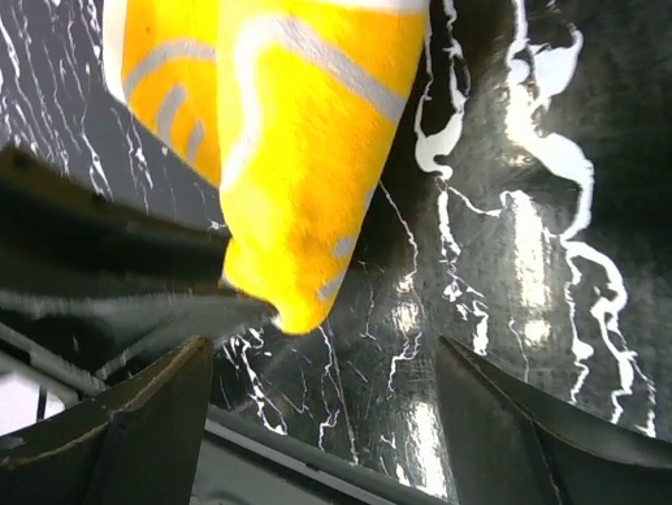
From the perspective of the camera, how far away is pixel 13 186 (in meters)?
0.20

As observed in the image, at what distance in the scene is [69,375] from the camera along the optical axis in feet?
0.65

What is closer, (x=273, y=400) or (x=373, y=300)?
(x=373, y=300)

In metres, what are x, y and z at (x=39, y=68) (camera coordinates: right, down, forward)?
(-0.228, -0.141, 0.392)

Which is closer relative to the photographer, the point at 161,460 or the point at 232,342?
the point at 161,460

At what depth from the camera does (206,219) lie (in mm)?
314

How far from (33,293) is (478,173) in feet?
0.55

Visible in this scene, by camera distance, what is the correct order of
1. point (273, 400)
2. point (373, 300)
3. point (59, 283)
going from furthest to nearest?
point (273, 400)
point (373, 300)
point (59, 283)

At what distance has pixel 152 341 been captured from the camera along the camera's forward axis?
0.20 metres

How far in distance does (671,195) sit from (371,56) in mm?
98

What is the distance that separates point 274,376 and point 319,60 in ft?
0.73

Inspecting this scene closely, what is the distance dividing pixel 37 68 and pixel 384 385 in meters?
0.36

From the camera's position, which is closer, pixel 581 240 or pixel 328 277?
pixel 581 240

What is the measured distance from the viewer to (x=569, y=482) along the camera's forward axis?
66 millimetres

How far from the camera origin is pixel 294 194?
0.17 meters

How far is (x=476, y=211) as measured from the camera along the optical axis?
0.642 ft

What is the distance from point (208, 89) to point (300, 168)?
0.10 metres

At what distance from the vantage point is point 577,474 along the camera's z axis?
0.208 feet

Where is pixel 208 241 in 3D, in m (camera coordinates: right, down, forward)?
(-0.055, -0.005, 0.219)

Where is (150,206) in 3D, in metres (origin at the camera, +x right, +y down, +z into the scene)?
(-0.129, -0.032, 0.352)

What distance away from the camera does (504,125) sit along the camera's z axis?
0.18 m

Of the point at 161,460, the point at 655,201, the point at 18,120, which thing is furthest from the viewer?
the point at 18,120

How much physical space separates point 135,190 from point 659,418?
1.082 ft
